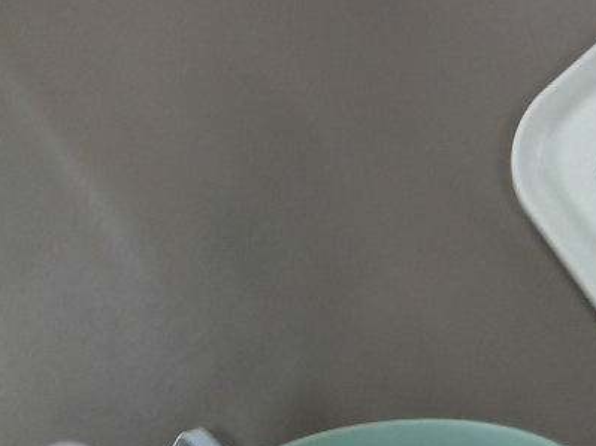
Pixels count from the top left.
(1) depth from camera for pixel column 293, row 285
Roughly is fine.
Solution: Around 15 in.
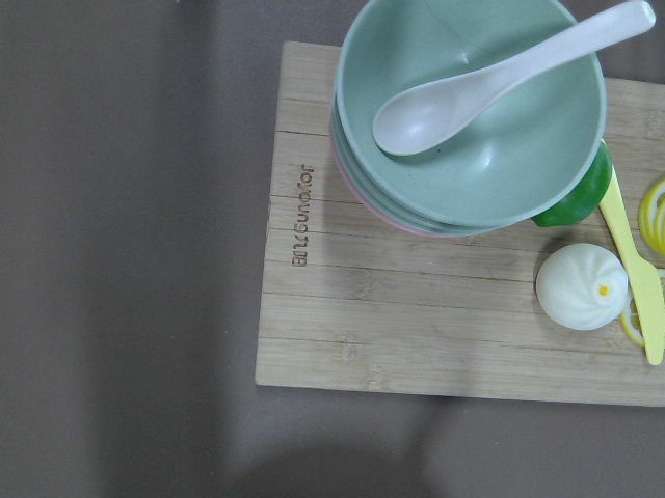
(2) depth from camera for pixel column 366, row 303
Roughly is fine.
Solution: Around 13 in.
